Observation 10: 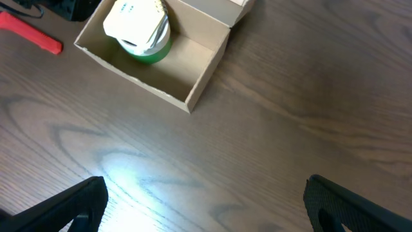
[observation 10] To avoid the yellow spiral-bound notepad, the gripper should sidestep right.
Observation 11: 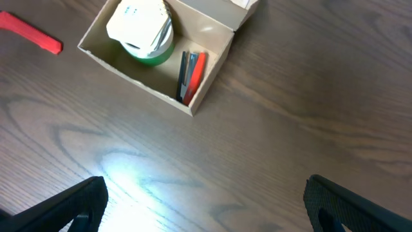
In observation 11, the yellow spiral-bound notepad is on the left.
